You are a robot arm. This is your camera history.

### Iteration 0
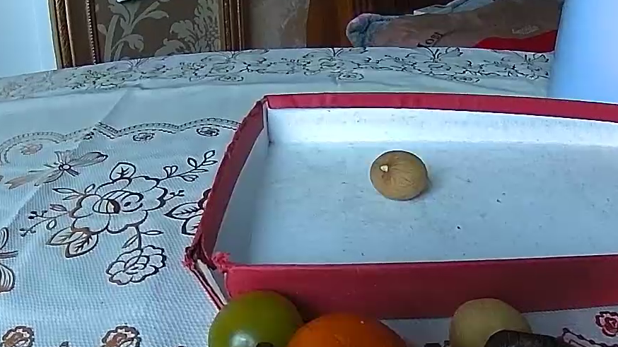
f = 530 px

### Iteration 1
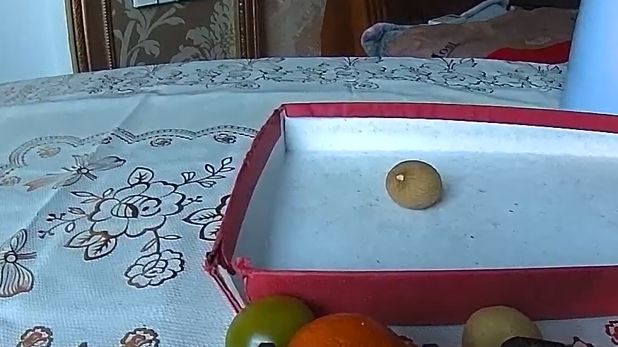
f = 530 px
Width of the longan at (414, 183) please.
3.3 cm
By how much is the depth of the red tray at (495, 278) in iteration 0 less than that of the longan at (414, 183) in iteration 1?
9.3 cm
